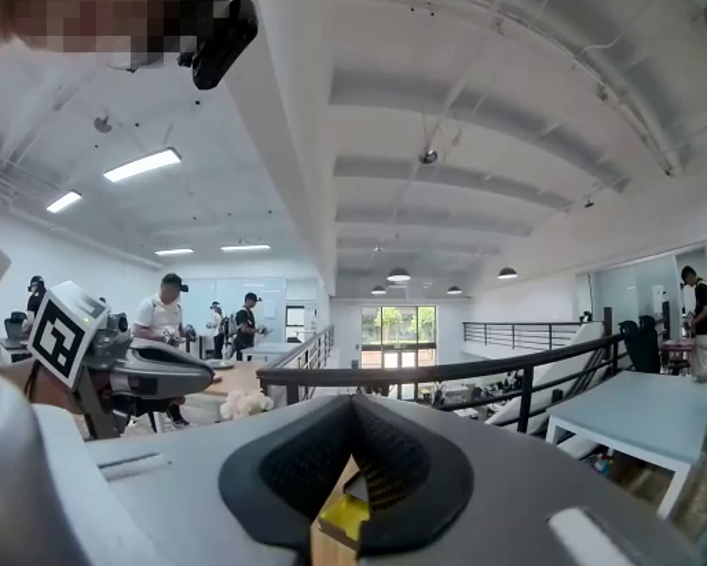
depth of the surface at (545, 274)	14.6 ft
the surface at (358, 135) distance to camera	8.6 ft
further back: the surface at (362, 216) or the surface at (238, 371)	The surface at (362, 216)
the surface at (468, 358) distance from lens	22.9 ft
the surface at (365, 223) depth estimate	15.6 ft
